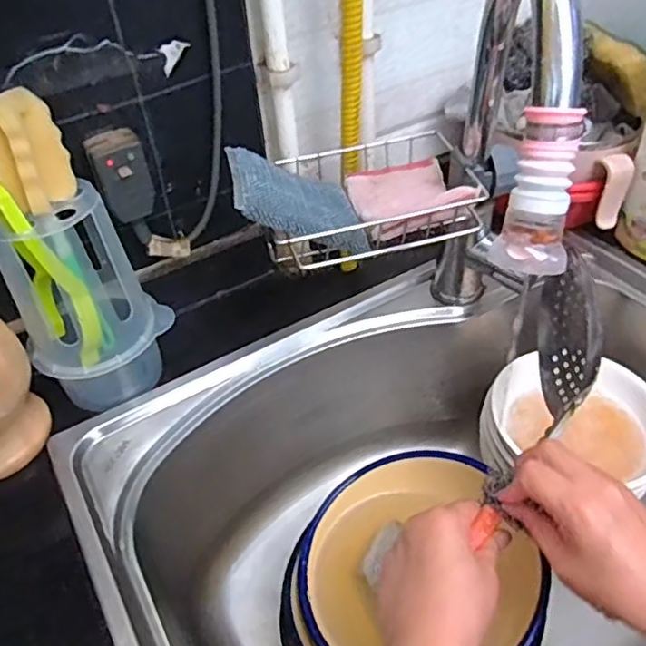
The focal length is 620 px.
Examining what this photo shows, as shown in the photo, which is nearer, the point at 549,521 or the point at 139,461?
the point at 549,521

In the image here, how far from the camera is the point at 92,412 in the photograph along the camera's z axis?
560mm

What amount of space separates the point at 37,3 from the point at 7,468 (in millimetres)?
359

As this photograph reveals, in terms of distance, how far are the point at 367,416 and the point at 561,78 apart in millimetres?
449

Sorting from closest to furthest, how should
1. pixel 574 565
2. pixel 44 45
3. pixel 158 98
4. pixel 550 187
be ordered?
pixel 550 187 → pixel 574 565 → pixel 44 45 → pixel 158 98

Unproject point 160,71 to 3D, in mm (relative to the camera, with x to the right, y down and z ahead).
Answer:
(-134, -207, 511)

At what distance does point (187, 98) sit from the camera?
53.6cm

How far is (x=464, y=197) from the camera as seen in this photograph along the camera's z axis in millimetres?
490

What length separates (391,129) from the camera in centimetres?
68.5

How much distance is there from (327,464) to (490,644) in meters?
0.265

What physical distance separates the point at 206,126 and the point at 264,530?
1.323 feet

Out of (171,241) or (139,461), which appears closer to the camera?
(139,461)

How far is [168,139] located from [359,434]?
36.5cm

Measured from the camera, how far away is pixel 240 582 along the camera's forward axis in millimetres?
605

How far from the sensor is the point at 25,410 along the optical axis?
0.529 meters

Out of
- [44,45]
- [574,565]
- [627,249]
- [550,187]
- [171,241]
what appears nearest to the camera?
[550,187]

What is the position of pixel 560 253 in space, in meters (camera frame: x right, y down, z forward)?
(0.125, -0.036, 0.325)

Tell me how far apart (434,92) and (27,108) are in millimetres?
430

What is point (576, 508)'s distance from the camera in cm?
36.1

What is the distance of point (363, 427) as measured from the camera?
0.687m

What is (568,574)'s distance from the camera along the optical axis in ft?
1.230

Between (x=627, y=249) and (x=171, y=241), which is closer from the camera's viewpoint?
(x=171, y=241)

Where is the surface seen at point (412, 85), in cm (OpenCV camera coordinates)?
(9.7, -25.6, 66.9)
